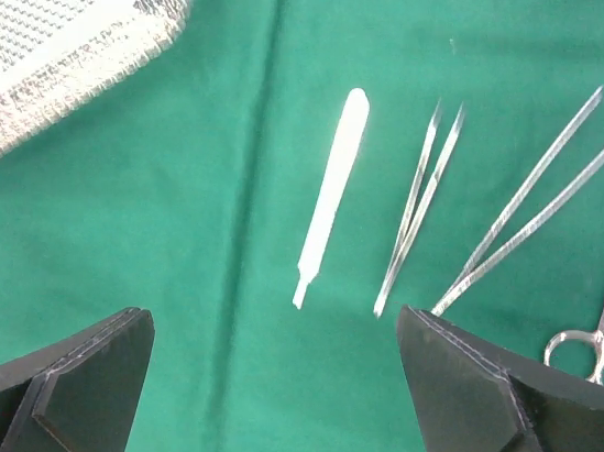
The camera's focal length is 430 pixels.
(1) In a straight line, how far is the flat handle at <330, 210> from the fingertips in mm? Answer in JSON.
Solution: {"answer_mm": 113}
